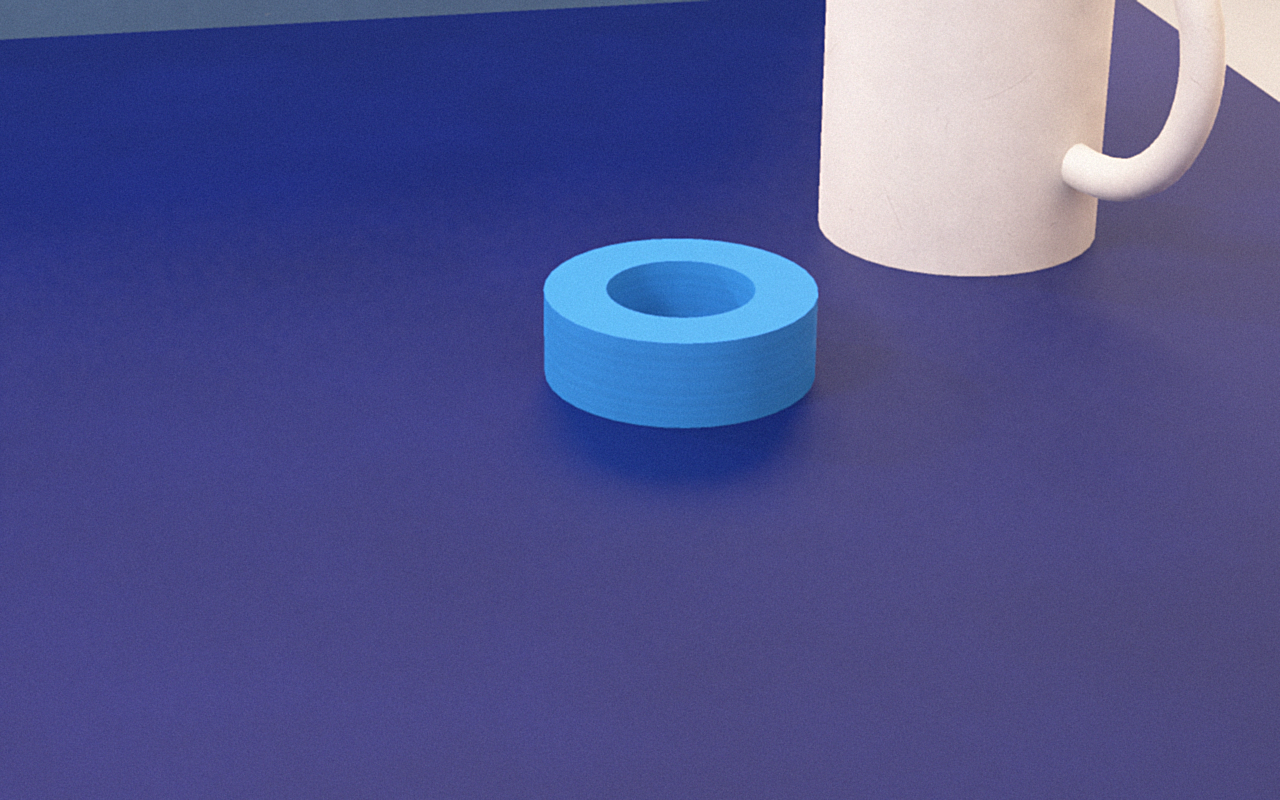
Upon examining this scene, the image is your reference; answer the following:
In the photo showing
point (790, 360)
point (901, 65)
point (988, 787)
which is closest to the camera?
point (988, 787)

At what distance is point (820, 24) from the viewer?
789mm

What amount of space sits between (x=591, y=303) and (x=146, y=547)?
4.41 inches

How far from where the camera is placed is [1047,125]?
1.935 feet

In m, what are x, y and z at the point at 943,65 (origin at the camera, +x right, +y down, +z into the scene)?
(0.069, -0.076, 0.581)

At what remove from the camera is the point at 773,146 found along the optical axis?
26.96 inches

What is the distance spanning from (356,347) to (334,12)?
0.433 metres

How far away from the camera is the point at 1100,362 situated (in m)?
0.556

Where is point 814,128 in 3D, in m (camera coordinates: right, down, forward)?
(0.048, -0.075, 0.699)

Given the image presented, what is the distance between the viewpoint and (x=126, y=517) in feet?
1.599

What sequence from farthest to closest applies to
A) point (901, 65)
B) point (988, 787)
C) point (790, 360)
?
point (901, 65) → point (790, 360) → point (988, 787)

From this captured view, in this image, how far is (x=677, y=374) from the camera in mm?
520

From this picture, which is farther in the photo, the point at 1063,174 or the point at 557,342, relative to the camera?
the point at 1063,174

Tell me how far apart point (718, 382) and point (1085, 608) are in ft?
0.326

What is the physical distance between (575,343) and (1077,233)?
147 mm

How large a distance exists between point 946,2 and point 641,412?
12.6 cm

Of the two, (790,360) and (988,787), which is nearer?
(988,787)

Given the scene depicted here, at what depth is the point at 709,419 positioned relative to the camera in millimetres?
525

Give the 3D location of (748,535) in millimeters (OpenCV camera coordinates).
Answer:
(21, 26, 482)

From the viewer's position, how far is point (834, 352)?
22.06 inches

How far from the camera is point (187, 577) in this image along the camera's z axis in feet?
1.529

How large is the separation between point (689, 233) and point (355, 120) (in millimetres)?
124
